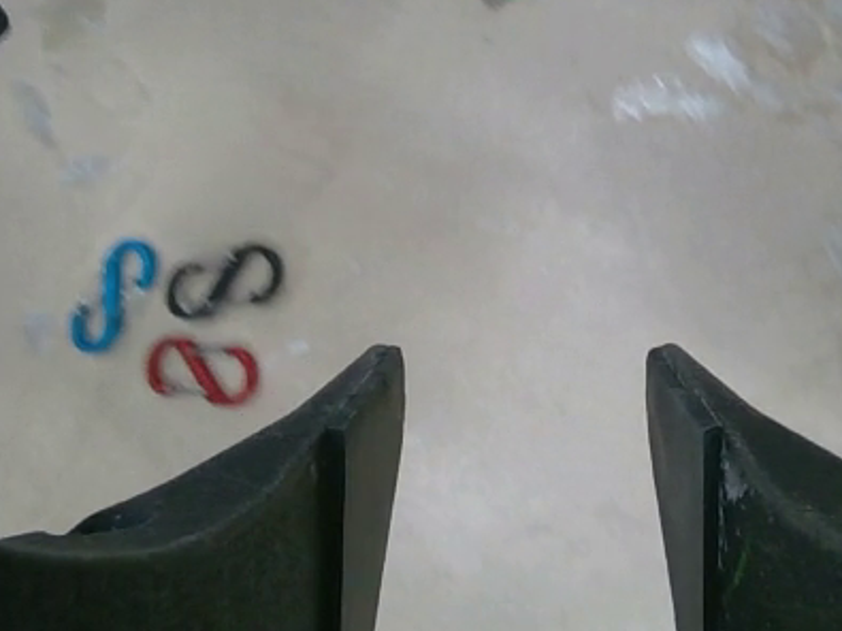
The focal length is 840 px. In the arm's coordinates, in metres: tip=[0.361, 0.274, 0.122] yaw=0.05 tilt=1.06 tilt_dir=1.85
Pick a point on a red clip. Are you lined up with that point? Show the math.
Red clip: at (190, 352)
Where the gripper would land if lowered straight down: (666, 367)
Gap right in the image ≈ -0.181 m
Gap up in the image ≈ 0.007 m
Image right, in the arm's axes = (cos(yaw), sin(yaw)) = (cos(0.05), sin(0.05)) = (0.999, 0.050)
Image up, in the arm's axes = (-sin(yaw), cos(yaw)) = (-0.050, 0.999)
Move = gap right × image right + gap up × image up = -0.181 × (0.999, 0.050) + 0.007 × (-0.050, 0.999) = (-0.181, -0.002) m
Target = tip + move = (0.361, 0.274) + (-0.181, -0.002) = (0.180, 0.272) m
Length of the move = √((-0.181)² + (-0.002)²) = 0.181 m
Lined up (within 0.02 m)? 0.181 ≥ 0.02, so no
